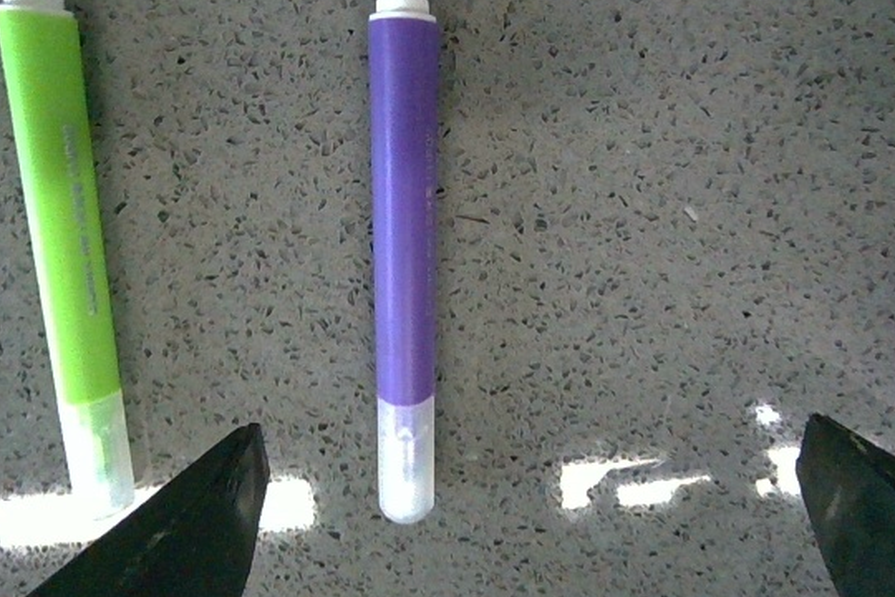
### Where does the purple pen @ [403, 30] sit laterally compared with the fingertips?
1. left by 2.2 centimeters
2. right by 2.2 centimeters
1

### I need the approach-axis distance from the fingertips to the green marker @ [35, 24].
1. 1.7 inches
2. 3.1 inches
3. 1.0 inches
2

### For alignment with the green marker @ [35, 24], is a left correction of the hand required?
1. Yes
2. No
1

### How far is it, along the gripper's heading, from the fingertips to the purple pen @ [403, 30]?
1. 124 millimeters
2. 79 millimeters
2

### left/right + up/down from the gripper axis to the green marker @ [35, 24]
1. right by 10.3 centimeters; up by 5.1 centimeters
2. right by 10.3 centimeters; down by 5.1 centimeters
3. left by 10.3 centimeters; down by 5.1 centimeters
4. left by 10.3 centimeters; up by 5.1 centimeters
4

